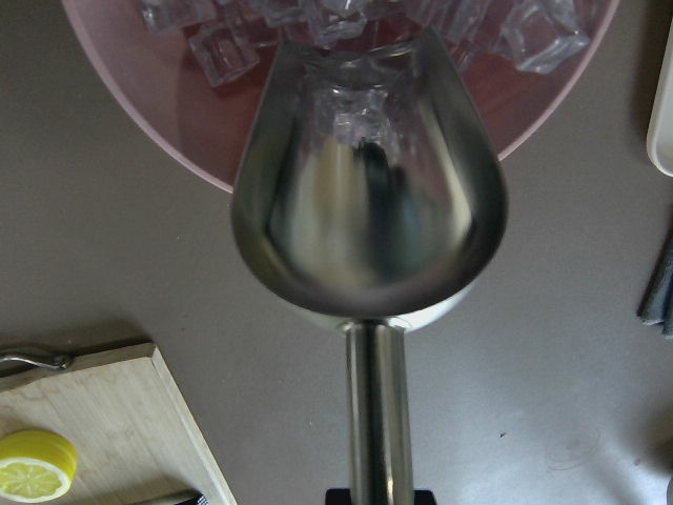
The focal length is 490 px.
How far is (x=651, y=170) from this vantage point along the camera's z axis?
336mm

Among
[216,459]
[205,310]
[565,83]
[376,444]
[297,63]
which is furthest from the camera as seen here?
[216,459]

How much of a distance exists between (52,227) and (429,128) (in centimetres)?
26.1

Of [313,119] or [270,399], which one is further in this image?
[270,399]

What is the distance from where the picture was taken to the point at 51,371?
13.62 inches

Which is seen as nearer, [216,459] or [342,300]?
[342,300]

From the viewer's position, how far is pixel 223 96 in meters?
0.244

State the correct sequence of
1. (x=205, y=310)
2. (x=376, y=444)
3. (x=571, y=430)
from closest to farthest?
(x=376, y=444) < (x=205, y=310) < (x=571, y=430)

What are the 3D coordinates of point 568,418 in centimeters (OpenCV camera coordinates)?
(22.6, 16.4, 47.6)

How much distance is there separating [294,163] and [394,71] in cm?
4.8

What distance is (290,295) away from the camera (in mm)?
128

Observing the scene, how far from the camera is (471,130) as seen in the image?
0.144 m

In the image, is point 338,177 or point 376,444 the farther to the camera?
point 338,177

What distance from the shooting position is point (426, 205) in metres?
0.129

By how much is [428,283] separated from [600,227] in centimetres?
28.9

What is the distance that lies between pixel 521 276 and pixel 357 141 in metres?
0.273

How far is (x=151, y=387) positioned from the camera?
1.186ft

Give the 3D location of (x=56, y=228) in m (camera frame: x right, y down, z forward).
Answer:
(-0.175, -0.014, 0.302)

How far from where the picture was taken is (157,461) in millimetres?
406

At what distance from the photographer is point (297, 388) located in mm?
406

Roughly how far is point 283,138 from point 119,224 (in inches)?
7.93

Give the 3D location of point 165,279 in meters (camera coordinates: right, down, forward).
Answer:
(-0.118, 0.019, 0.332)

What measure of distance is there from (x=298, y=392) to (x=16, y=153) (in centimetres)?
26.5
